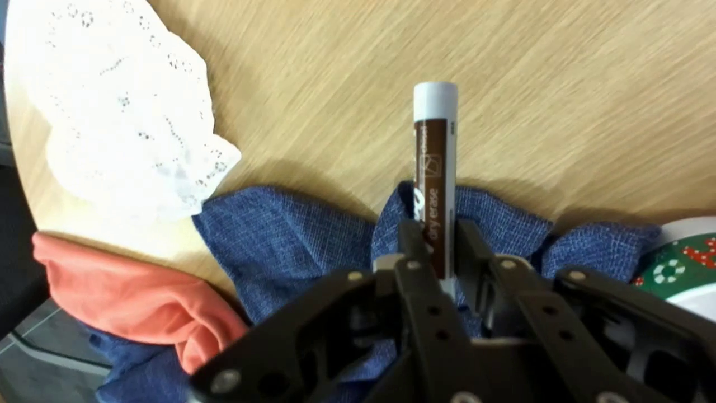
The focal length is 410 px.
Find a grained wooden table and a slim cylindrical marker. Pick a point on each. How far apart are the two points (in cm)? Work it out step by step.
Grained wooden table: at (324, 84), depth: about 30.0 cm
Slim cylindrical marker: at (434, 162), depth: about 15.9 cm
Offset in the image plane: about 9.0 cm
Depth offset = 30.0 - 15.9 = 14.1 cm
Total distance = sqrt(offset in the image plane^2 + depth offset^2) = sqrt(9.0^2 + 14.1^2) = 16.7 cm
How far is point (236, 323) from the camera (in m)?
0.43
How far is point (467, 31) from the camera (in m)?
0.25
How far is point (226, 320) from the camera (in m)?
0.42
